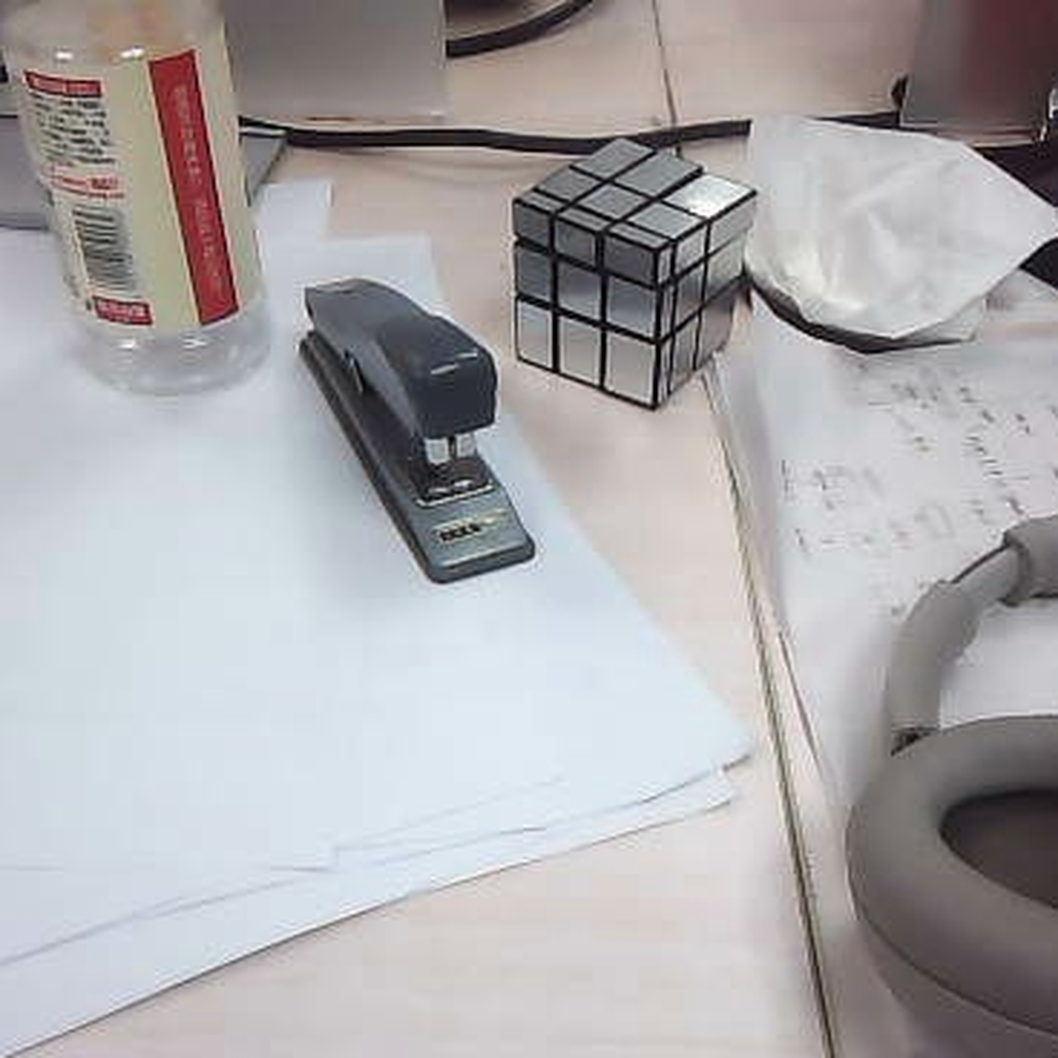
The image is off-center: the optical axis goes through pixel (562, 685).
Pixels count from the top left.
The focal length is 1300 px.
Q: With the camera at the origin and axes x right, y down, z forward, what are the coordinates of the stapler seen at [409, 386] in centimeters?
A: [-4.2, -8.2, 35.8]
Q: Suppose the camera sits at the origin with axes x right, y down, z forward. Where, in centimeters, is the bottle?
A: [-12.3, -16.8, 36.7]
